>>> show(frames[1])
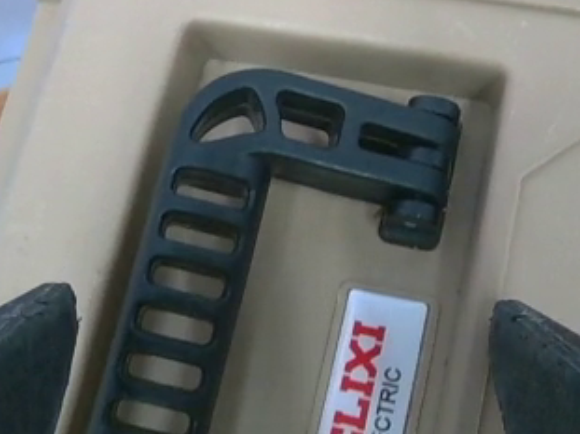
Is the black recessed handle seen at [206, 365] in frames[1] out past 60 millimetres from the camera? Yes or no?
yes
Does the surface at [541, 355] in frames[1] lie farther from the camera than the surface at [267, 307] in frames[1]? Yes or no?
no
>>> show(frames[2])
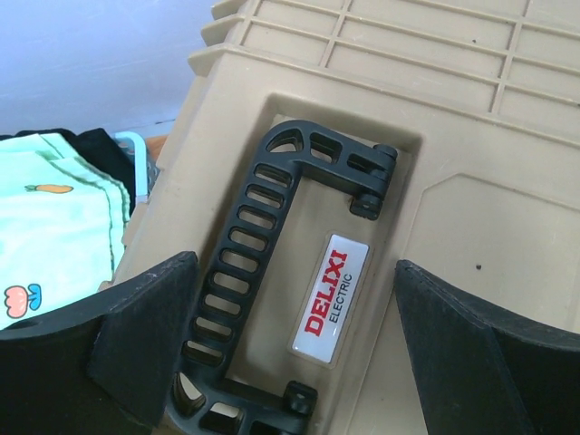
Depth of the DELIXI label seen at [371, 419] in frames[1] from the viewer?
157 millimetres
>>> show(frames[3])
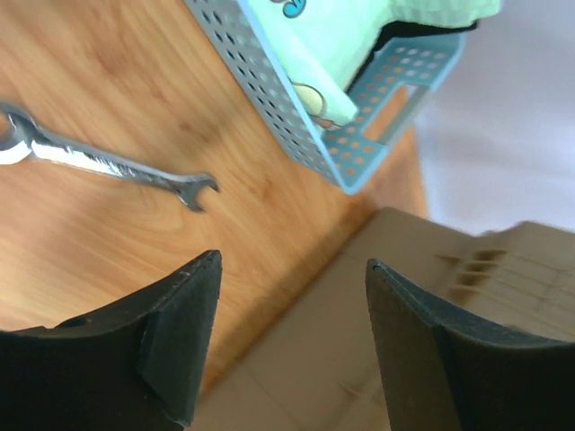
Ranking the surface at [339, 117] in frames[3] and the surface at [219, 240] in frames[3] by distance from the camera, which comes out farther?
the surface at [219, 240] in frames[3]
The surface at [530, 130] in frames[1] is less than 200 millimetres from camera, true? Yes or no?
yes
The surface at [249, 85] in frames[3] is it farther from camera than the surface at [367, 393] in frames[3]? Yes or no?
no
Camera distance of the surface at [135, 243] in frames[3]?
286 millimetres
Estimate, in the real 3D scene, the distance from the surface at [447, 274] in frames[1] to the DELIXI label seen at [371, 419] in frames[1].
35 millimetres
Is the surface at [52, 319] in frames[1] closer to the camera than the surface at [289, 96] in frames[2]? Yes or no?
yes
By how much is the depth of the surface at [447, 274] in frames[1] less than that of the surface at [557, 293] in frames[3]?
141 millimetres
